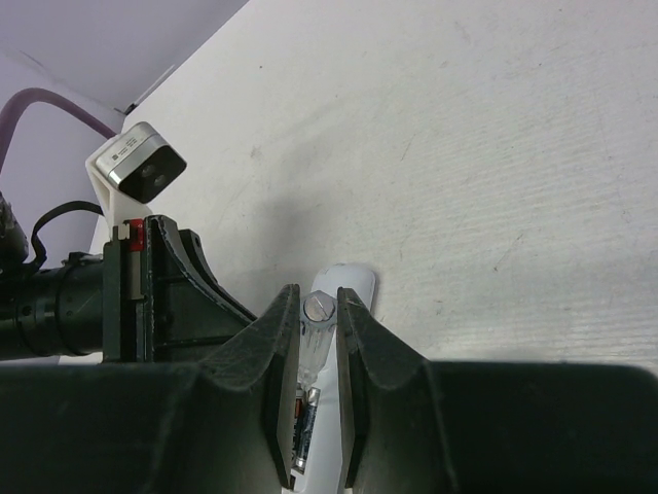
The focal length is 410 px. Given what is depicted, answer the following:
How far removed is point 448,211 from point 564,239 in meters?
0.062

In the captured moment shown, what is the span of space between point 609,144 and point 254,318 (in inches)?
7.91

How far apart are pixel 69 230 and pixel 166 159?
62.4 centimetres

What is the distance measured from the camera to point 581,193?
0.590ft

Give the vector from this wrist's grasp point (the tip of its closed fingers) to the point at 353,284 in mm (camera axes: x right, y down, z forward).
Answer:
(19, 5, 96)

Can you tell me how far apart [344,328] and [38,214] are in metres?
0.814

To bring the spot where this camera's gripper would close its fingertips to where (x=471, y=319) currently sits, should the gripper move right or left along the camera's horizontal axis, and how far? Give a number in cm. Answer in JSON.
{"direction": "right", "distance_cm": 7.4}

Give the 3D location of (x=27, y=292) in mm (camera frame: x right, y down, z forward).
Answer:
(-173, 27, 232)

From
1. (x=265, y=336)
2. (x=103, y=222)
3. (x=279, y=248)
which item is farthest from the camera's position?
(x=103, y=222)

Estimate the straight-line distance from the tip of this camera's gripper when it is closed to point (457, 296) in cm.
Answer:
9.1

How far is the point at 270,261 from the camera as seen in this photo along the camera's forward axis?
32.8cm

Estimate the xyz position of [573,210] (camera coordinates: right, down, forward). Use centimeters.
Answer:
(11.1, -1.6, 18.1)

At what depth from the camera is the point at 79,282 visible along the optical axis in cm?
23.2

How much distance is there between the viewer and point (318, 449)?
0.706 ft

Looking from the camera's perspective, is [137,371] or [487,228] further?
[487,228]

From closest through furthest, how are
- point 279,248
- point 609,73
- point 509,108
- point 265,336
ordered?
1. point 265,336
2. point 609,73
3. point 509,108
4. point 279,248

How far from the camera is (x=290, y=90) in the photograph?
38.7 centimetres

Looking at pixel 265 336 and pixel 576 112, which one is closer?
pixel 265 336

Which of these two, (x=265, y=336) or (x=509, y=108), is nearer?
(x=265, y=336)

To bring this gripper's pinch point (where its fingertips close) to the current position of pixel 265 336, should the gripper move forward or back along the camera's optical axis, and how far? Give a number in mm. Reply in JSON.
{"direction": "back", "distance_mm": 53}

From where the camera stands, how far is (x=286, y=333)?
0.098 meters

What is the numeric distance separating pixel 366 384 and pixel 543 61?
0.719 ft

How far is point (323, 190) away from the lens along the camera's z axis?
1.009 ft

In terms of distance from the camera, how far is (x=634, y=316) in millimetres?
154

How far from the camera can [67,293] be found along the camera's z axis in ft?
0.756

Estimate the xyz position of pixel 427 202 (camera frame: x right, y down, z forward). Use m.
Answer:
(0.059, -0.025, 0.238)

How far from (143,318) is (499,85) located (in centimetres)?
23.8
